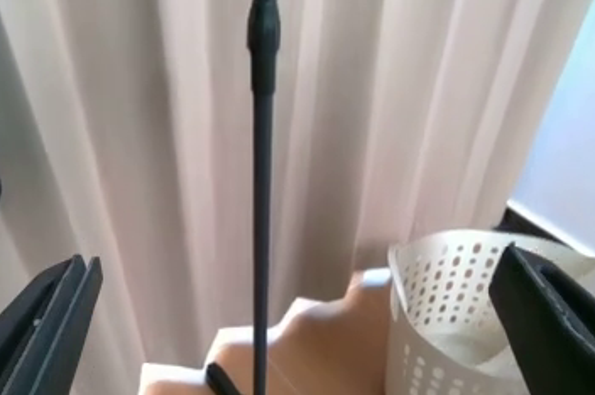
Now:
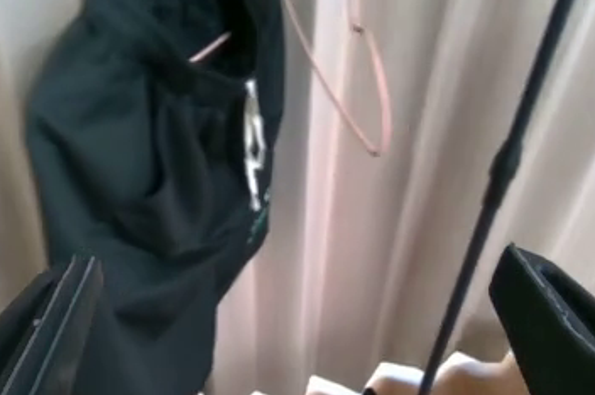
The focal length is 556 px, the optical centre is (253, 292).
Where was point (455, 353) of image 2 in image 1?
[296, 300]
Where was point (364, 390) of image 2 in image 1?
[206, 367]
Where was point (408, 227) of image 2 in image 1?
[194, 160]
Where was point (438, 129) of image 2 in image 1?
[193, 26]
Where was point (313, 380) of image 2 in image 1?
[148, 370]
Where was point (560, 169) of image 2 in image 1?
[347, 62]
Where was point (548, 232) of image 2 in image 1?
[354, 139]
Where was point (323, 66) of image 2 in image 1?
out of view
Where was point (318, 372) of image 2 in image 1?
[149, 360]
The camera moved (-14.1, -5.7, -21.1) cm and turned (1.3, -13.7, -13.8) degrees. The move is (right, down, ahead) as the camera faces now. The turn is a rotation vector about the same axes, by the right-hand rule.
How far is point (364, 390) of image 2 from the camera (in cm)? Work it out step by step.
In image 1: (206, 367)
Lens distortion: small
Without the rotation = (206, 367) rotated by (-1.3, 13.7, 13.8) degrees = (320, 383)
Disparity in x = 320 - 364 = -44 px
Pixels from centre = 320 - 253 = 67 px
Depth = (focal length × move right - pixels from centre × move ahead) / disparity = (556 × (-14.1) - 67 × (-21.1)) / (-44) = (-7839.6 - (-1413.7)) / (-44) = -6425.9 / (-44) = 146.0 cm
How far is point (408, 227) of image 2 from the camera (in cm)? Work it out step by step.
In image 1: (194, 160)
Lens distortion: small
Without the rotation = (194, 160) rotated by (-1.3, 13.7, 13.8) degrees = (358, 178)
Disparity in x = 358 - 408 = -50 px
Pixels from centre = 358 - 253 = 105 px
Depth = (focal length × move right - pixels from centre × move ahead) / disparity = (556 × (-14.1) - 105 × (-21.1)) / (-50) = (-7839.6 - (-2215.5)) / (-50) = -5624.1 / (-50) = 112.5 cm
